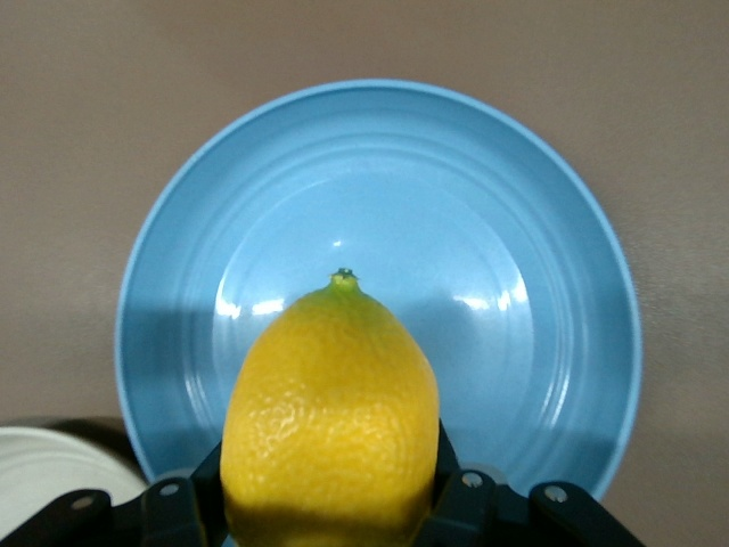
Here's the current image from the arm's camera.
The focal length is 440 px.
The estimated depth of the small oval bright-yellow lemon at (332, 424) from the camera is 4.1 in.
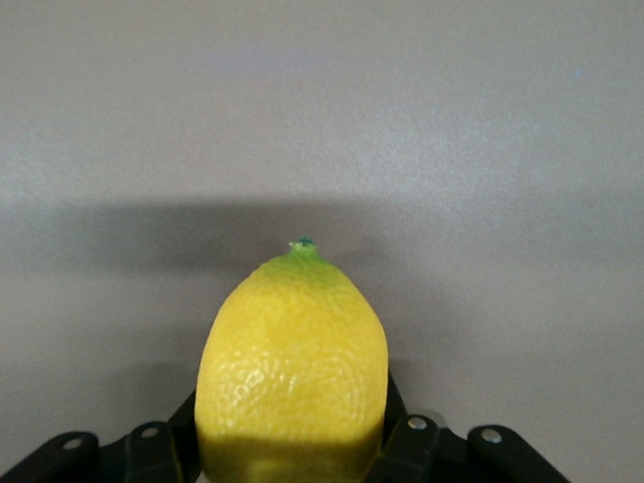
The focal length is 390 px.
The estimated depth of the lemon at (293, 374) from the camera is 3.9 in.
